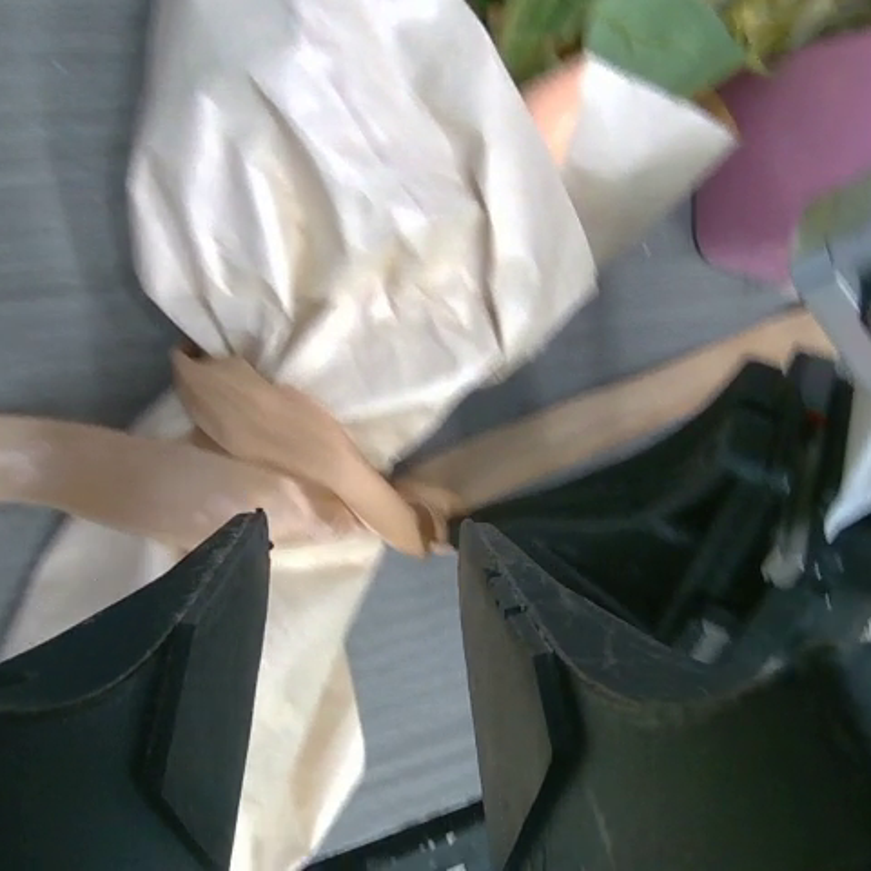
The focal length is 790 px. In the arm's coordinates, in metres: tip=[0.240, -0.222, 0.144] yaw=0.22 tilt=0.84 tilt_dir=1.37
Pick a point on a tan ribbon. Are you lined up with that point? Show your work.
Tan ribbon: at (156, 489)
Where the gripper would land, going straight down: (253, 476)
Error right in the picture ≈ -0.023 m
Error up in the picture ≈ -0.003 m
Picture right, in the arm's axes = (cos(yaw), sin(yaw)) = (cos(0.22), sin(0.22)) = (0.976, 0.218)
Picture up, in the arm's axes = (-sin(yaw), cos(yaw)) = (-0.218, 0.976)
Move = error right × picture right + error up × picture up = -0.023 × (0.976, 0.218) + (-0.003) × (-0.218, 0.976) = (-0.022, -0.008) m
New position = tip + move = (0.240, -0.222) + (-0.022, -0.008) = (0.218, -0.230) m
Distance to move = √((-0.022)² + (-0.008)²) = 0.023 m
Lined up (within 0.02 m)? 0.023 ≥ 0.02, so no
